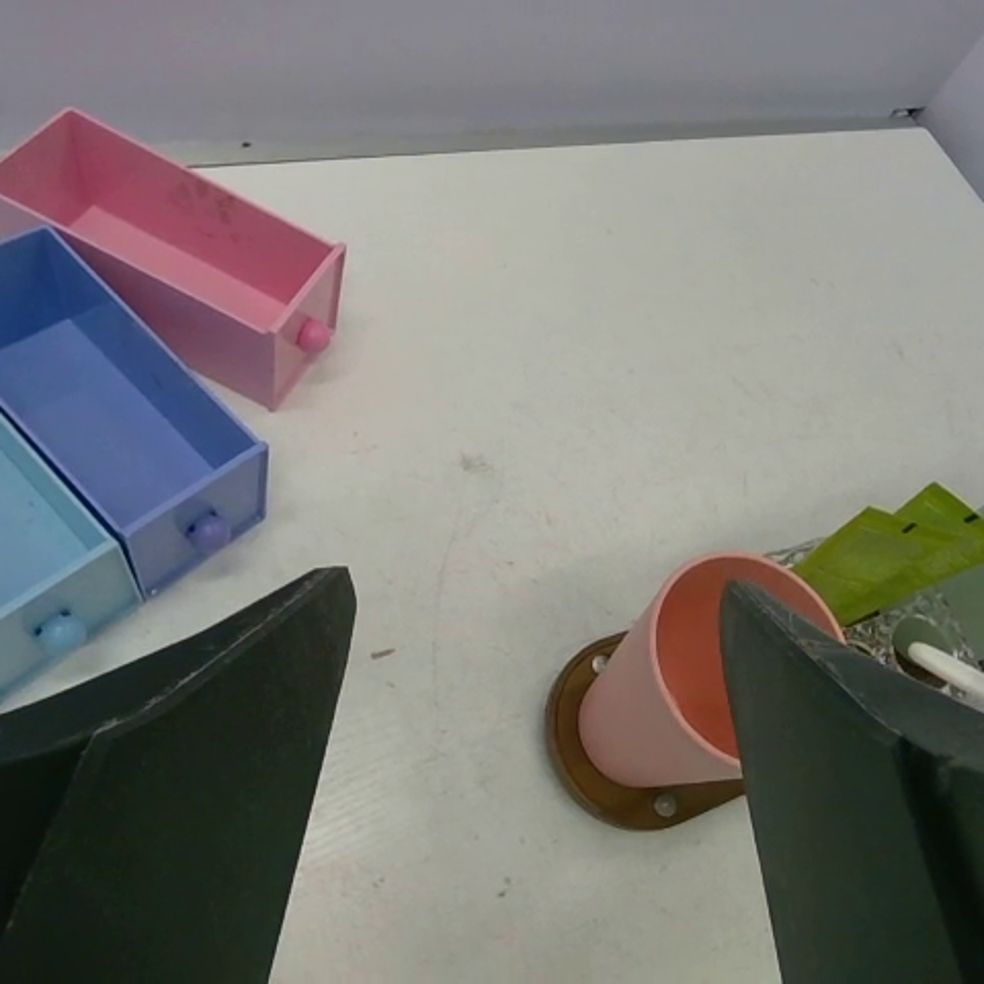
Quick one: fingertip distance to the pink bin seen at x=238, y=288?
0.412 metres
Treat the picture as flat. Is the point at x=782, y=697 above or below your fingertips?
Below
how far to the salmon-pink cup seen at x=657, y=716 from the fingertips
0.170 metres
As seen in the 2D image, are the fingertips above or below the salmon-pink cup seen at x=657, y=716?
Above
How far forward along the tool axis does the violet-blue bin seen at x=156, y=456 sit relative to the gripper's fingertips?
0.206 metres
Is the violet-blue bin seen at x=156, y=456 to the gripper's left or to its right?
Left
